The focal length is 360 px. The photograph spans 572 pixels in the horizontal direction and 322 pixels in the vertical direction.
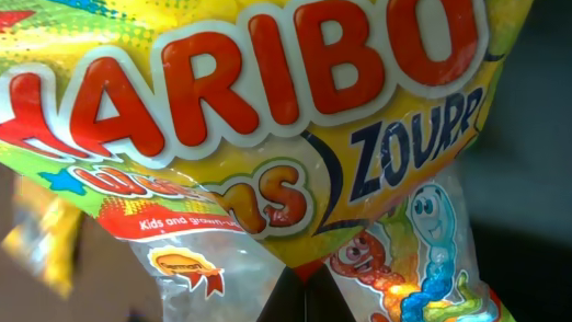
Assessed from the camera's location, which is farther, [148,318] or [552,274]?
[148,318]

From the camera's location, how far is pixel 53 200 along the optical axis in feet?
1.321

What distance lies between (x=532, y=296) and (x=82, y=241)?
1.394 feet

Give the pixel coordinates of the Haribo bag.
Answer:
[227, 96]

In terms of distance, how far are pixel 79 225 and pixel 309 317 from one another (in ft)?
1.357

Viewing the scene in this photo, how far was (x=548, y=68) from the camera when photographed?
7.21 inches

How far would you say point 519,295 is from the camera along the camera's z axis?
0.201 metres

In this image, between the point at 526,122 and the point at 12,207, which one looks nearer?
the point at 526,122

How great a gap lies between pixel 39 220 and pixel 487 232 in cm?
45.0

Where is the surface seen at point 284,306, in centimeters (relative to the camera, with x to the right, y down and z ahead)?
(0.0, 3.0, 7.2)

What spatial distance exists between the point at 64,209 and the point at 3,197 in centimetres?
13.9

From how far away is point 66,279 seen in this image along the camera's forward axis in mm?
415

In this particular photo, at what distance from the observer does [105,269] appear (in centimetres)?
39.4

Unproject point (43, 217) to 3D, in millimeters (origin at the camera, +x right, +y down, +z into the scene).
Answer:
(-274, 64, 410)

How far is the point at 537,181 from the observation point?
0.191 meters

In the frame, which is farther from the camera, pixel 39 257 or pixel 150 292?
pixel 39 257

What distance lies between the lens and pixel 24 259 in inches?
17.52

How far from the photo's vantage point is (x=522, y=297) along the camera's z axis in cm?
20.1
